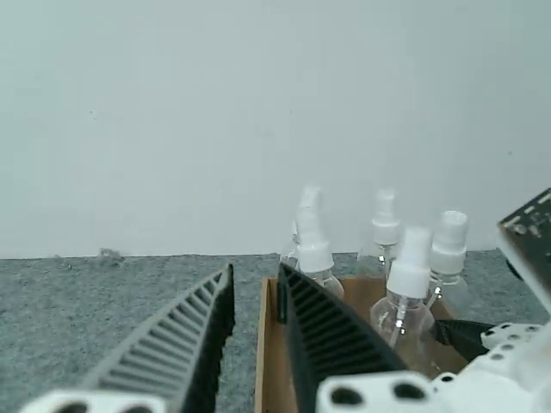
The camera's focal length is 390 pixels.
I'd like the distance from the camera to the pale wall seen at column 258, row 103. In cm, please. Roughly 47.7 centimetres
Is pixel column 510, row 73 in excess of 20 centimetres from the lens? Yes
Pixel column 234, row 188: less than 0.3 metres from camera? No
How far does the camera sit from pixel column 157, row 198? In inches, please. Roughly 20.7 inches
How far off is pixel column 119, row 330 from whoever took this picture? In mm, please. Roughly 412 millimetres
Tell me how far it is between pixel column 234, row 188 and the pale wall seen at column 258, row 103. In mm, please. Roughly 115 millimetres
